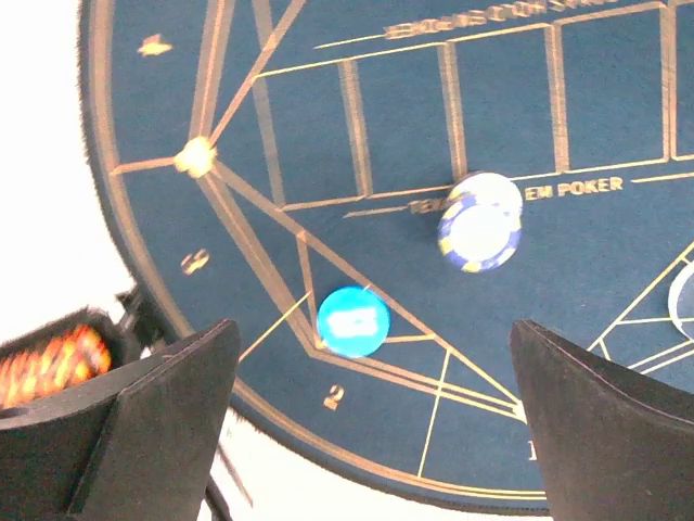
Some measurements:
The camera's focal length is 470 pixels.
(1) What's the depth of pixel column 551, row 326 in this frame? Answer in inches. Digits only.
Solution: 11.9
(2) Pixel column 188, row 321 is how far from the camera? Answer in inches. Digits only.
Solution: 14.3
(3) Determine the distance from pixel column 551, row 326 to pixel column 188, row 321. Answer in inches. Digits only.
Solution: 10.4
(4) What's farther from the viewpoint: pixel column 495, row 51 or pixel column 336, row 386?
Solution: pixel column 336, row 386
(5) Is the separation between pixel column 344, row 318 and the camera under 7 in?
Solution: no
